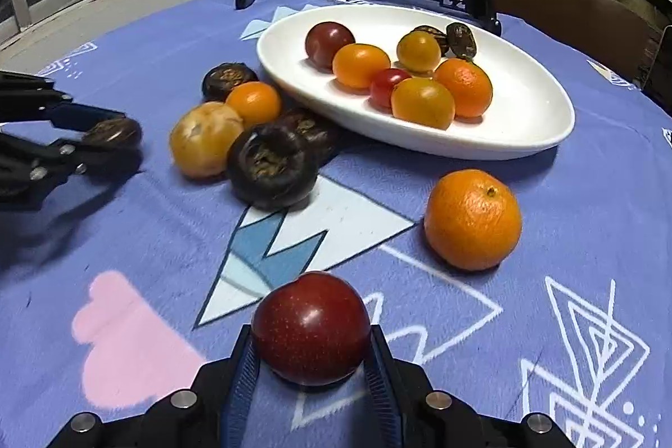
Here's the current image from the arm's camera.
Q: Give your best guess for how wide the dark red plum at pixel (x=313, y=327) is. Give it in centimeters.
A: About 3.7 centimetres across.
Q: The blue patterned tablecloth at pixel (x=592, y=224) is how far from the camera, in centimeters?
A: About 16.9 centimetres.
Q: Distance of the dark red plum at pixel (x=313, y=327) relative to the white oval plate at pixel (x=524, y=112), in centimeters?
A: About 24.8 centimetres apart.
